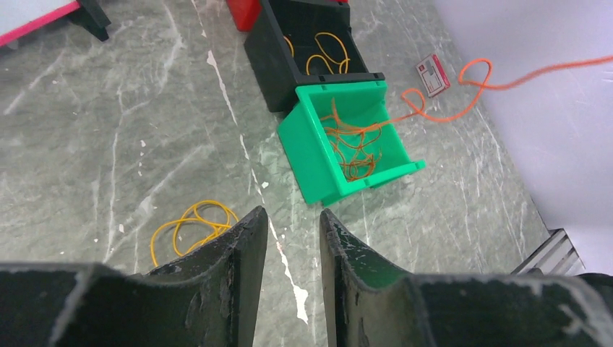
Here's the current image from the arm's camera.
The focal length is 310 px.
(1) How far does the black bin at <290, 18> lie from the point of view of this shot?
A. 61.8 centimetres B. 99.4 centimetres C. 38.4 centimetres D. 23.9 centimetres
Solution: C.
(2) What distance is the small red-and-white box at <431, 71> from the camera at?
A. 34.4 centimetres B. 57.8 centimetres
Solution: B.
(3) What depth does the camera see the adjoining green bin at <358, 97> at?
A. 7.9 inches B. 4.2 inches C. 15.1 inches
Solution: C.
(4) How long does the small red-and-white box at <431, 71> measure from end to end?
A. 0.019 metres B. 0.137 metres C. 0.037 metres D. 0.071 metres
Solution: D.
